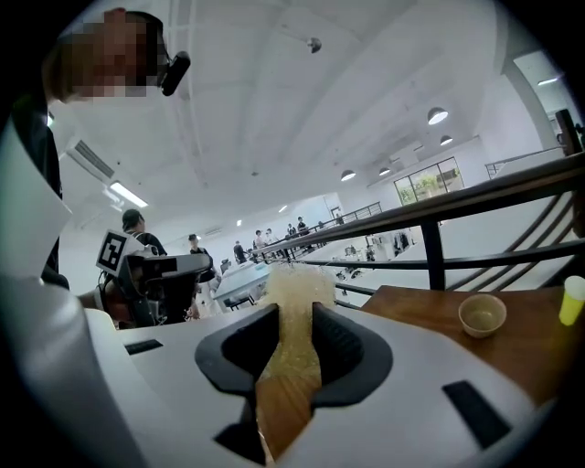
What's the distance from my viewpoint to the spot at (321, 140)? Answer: Around 3.63 meters
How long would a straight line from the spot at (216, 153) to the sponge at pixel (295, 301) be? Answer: Around 3.88 meters
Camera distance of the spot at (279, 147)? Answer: Around 3.51 meters
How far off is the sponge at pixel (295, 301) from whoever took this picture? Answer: Around 0.11 meters
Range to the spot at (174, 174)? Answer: Around 2.57 meters
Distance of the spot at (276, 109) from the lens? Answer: Around 2.31 meters
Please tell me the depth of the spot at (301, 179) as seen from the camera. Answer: Around 4.68 meters
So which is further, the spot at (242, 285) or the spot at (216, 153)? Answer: The spot at (216, 153)
